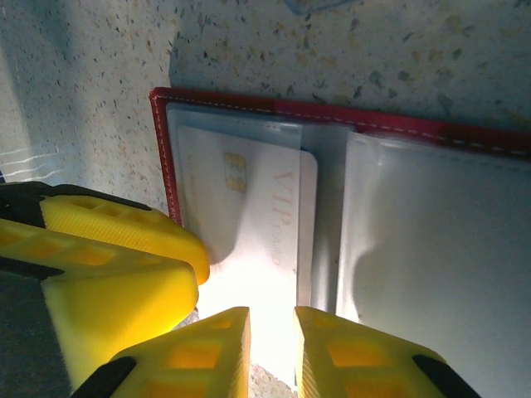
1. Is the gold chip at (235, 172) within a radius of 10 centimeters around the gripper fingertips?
Yes.
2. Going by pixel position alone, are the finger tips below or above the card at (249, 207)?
Below.
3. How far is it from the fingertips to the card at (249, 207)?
Around 34 millimeters.
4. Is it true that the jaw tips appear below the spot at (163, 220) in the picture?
Yes.
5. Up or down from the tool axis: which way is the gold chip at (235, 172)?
Up.
